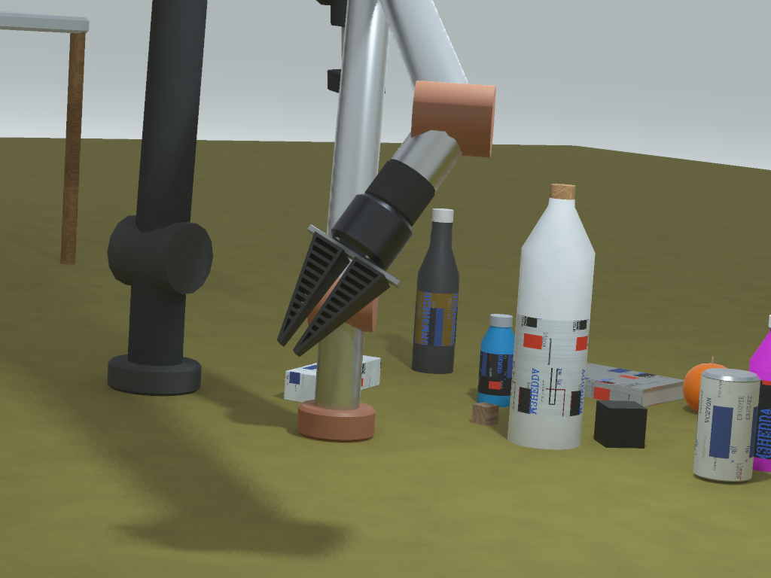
Give the 3D distance separating the book at column 630, row 385 and the point at column 434, row 281. In meters, please. Digits only.

0.32

What depth would a depth sensor at the camera report for the bottle at column 552, row 328? In meters, please. Digits only.

2.40

For this image, determine the depth of the point at column 536, row 247. In meters, please. Digits only.

2.40

Ranking the point at column 57, row 418 and the point at column 59, row 199 by distance from the camera, which comes out farther?

point at column 59, row 199

